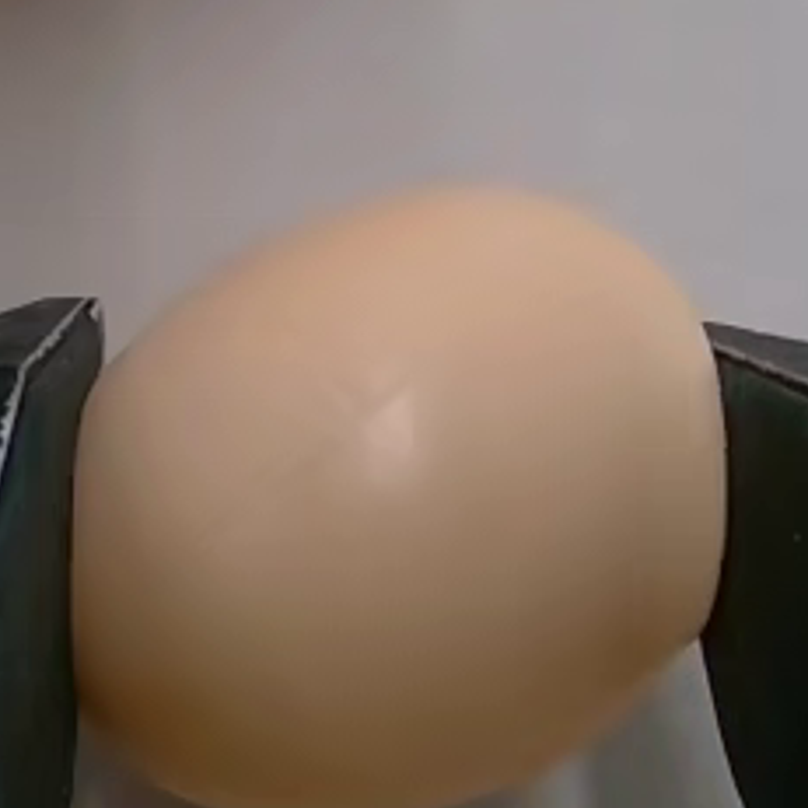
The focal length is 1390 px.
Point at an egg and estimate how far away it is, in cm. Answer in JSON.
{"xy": [397, 498], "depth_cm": 7.5}
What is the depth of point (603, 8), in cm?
13.8
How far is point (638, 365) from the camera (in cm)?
8.2
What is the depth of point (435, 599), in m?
0.075
